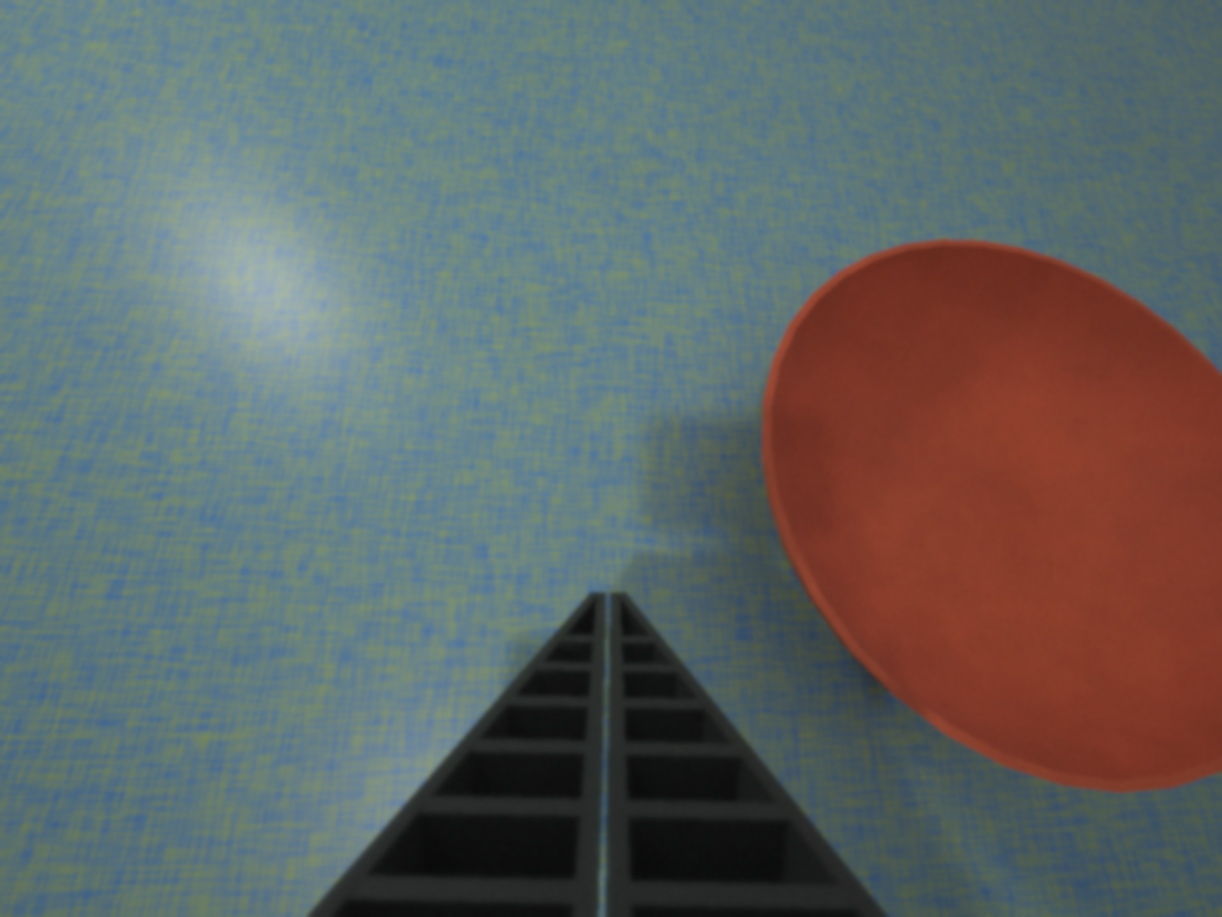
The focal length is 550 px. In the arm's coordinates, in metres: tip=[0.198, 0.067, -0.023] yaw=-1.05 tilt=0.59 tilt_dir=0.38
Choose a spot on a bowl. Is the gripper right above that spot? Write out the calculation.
Bowl: pixel (1011, 507)
Going straight down, the gripper lands at: (588, 631)
Offset right in the picture ~ 0.177 m
Offset up in the picture ~ 0.053 m
Picture right, in the arm's axes = (cos(yaw), sin(yaw)) = (cos(-1.05), sin(-1.05)) = (0.498, -0.867)
Picture up, in the arm's axes = (-sin(yaw), cos(yaw)) = (0.867, 0.498)
Move = offset right * picture right + offset up * picture up = 0.177 * (0.498, -0.867) + 0.053 * (0.867, 0.498) = (0.134, -0.127) m
Goal = tip + move = (0.198, 0.067) + (0.134, -0.127) = (0.332, -0.060) m
Distance to move = sqrt(0.134**2 + (-0.127)**2) = 0.185 m
Lined up (within 0.02 m)? 0.185 >= 0.02, so no
